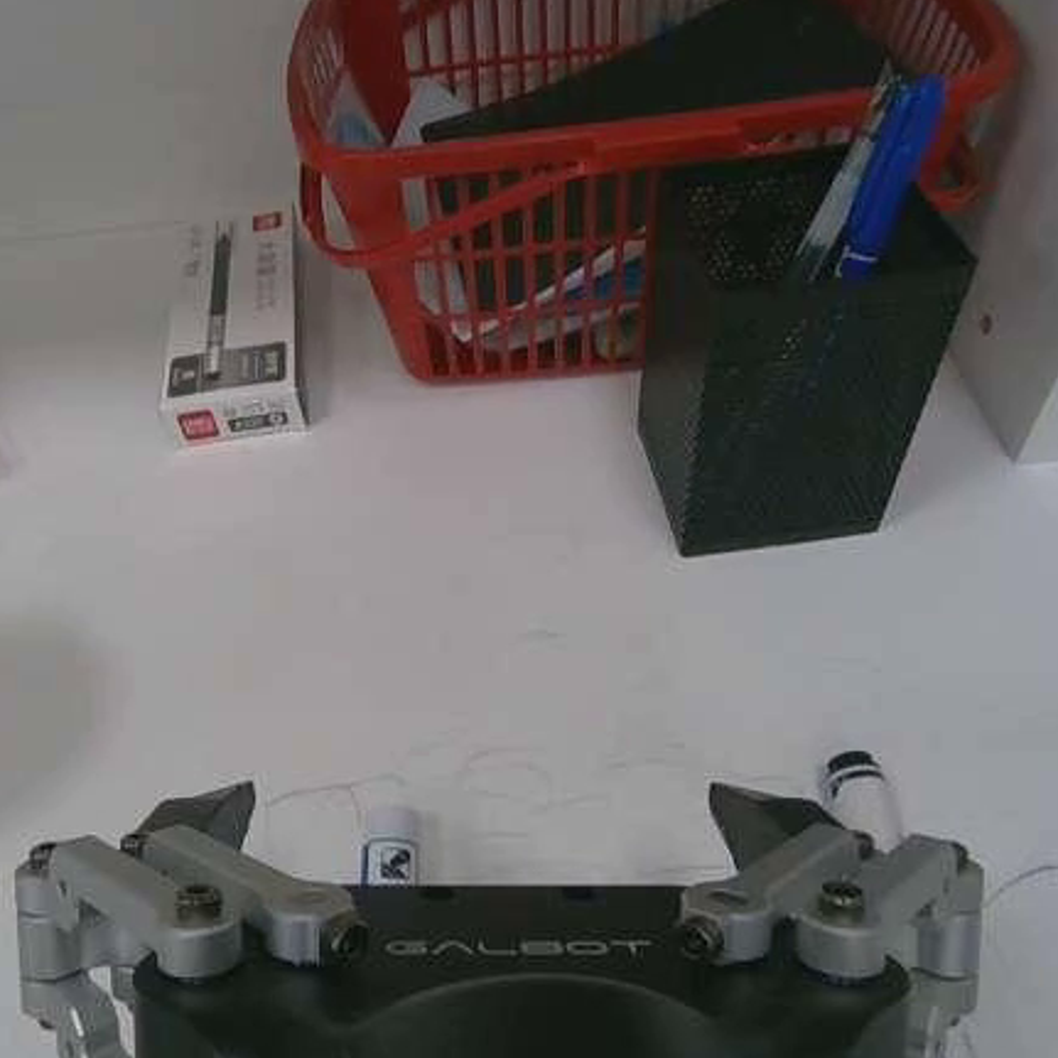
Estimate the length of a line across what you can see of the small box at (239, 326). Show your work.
Actual span: about 5.6 cm
Edge pixels: (170, 331), (295, 323)
Span in the image = sqrt((295 - 170)^2 + (331 - 323)^2) = 125 px
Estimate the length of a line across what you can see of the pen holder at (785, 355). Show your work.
Actual span: about 9.1 cm
Edge pixels: (647, 342), (935, 369)
Span in the image = sqrt((935 - 647)^2 + (369 - 342)^2) = 289 px
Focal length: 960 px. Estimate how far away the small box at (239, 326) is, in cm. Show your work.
Distance from the camera = focal length * actual span / span in the image = 960 * 5.6 / 125 = 43.0 cm
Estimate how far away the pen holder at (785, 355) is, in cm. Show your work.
Distance from the camera = focal length * actual span / span in the image = 960 * 9.1 / 289 = 30.2 cm
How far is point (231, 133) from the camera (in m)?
0.485
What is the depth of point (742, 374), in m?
0.279
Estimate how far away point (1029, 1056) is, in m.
0.235
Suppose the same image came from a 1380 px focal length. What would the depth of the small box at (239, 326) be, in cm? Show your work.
Distance from the camera = focal length * actual span / span in the image = 1380 * 5.6 / 125 = 61.8 cm
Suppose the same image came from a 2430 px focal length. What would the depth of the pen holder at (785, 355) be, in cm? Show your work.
Distance from the camera = focal length * actual span / span in the image = 2430 * 9.1 / 289 = 76.5 cm
